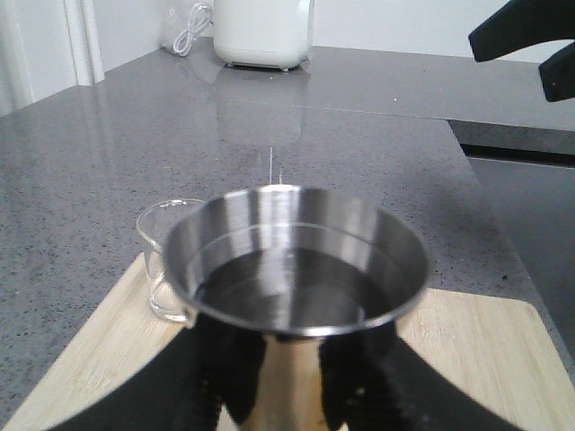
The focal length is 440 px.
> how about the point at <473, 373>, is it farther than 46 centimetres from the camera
no
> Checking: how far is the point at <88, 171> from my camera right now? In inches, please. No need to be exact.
The point at <88, 171> is at a depth of 19 inches.
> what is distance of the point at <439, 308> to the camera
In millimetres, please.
From the viewpoint of this photo, the point at <439, 308> is 291 millimetres away.
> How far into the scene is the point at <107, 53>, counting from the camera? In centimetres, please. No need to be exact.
The point at <107, 53> has a depth from the camera of 87 centimetres.
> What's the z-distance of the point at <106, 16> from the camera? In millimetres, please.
Measured from the camera, the point at <106, 16> is 855 millimetres away.
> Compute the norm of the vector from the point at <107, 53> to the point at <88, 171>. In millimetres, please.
In the real scene, the point at <107, 53> and the point at <88, 171> are separated by 484 millimetres, point to point.
